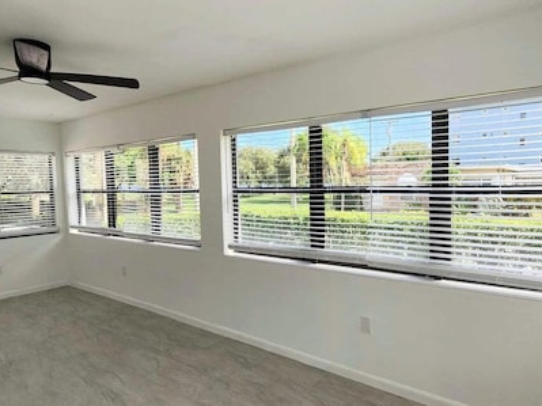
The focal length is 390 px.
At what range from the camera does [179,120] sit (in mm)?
4097

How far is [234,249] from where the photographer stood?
375cm

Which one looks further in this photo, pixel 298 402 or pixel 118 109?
pixel 118 109

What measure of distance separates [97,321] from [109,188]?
5.63ft

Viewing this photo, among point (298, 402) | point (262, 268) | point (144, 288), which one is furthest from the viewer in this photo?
point (144, 288)

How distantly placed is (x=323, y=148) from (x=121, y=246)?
3.13 meters

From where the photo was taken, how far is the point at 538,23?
1.94m

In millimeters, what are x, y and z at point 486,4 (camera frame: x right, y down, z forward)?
(1136, -1042, 1924)

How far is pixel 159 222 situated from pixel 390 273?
285cm

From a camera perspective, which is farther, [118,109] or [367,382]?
[118,109]

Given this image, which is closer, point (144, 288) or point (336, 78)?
point (336, 78)

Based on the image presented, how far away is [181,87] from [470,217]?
113 inches

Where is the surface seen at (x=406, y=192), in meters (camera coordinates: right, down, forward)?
(0.94, -0.07, 2.57)

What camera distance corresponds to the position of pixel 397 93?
251cm

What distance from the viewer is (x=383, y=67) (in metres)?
2.56

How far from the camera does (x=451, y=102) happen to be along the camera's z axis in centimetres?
229

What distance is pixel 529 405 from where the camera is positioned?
2.06 meters

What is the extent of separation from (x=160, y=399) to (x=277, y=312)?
1.08 metres

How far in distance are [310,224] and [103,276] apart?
3374 millimetres

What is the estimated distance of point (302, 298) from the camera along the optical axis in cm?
315

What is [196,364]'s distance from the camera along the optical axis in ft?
10.6

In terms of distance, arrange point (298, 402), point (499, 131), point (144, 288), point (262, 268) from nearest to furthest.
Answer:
point (499, 131)
point (298, 402)
point (262, 268)
point (144, 288)

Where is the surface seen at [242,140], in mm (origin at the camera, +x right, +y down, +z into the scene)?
(-250, -579, 3623)
